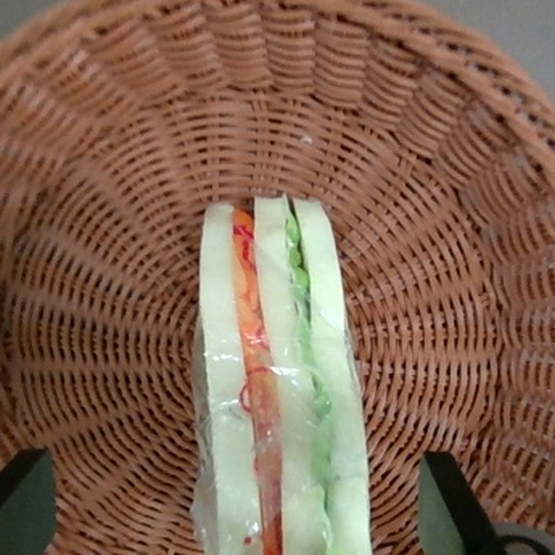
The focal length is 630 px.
Estimate the camera's range to the sandwich near x=280, y=431. (in cm)
around 19.0 cm

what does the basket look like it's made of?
woven wicker or rattan

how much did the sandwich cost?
i can't tell the price from the photo.

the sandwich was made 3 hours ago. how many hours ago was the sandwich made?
it was made 3 hours ago.

Should you shift left or right to be lined up with the sandwich near x=280, y=431?
right

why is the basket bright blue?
it's not blue, it's brown

